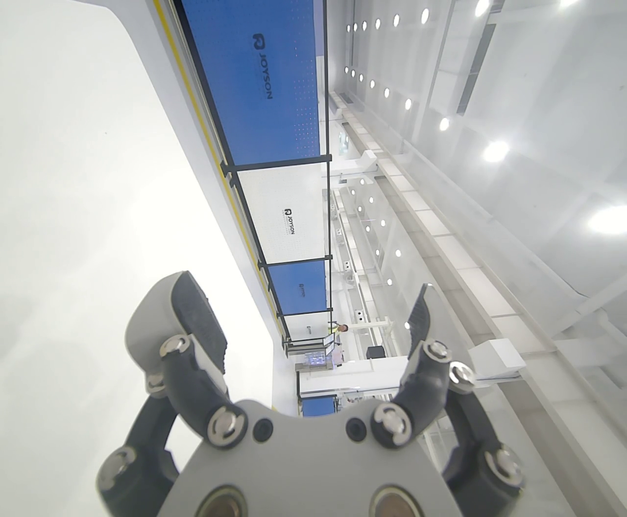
the depth at the spot at (x=263, y=212) (m)? Return JSON.
=> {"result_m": 2.54}
quick q: the spot at (x=151, y=46) farther from cam than the spot at (x=84, y=117)? Return JSON.
=> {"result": true}
what depth is the bench at (x=73, y=170) at
I need it in m. Return JSON.
=> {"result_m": 0.20}
I'm wondering how far the spot at (x=263, y=212) is from the bench at (x=73, y=170). I need it in m. Return JSON.
=> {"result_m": 2.44}
Tell me how far it is between the spot at (x=505, y=47) and the spot at (x=151, y=46). I need it in m. Return JSON.
=> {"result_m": 3.54}
How much distance separates the camera from the spot at (x=488, y=200) (m)? Return JSON.
=> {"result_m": 2.95}
The spot at (x=505, y=47) is how far from the camera (m)? Return JSON.
=> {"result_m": 2.36}
Give me the direct distance from the spot at (x=488, y=200) to the spot at (x=537, y=255). I need it in m. Return JSON.
=> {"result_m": 0.93}
